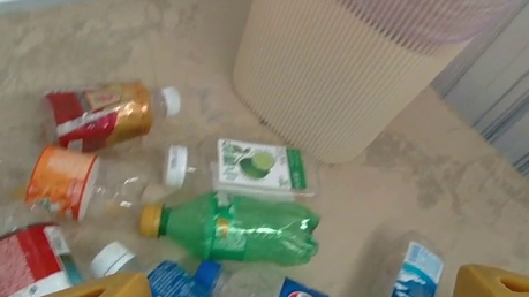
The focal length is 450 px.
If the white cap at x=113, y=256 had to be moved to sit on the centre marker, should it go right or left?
Right
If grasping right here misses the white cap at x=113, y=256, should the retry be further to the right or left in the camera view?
Left
